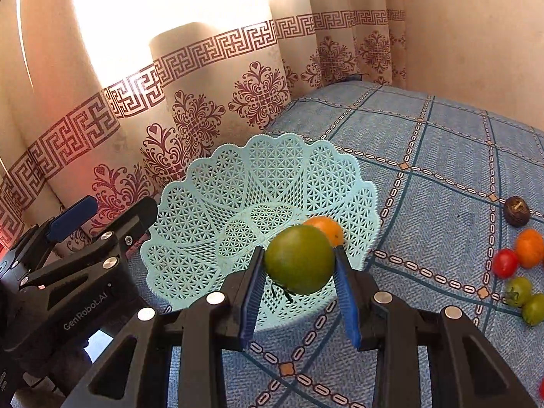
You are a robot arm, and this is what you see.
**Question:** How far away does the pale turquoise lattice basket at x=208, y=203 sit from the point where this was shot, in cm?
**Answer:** 26.1 cm.

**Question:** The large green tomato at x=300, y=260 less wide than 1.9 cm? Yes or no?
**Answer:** No.

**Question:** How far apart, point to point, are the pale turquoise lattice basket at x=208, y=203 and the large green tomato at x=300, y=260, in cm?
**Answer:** 19.3 cm.

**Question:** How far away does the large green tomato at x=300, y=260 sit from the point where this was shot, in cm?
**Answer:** 10.0 cm.

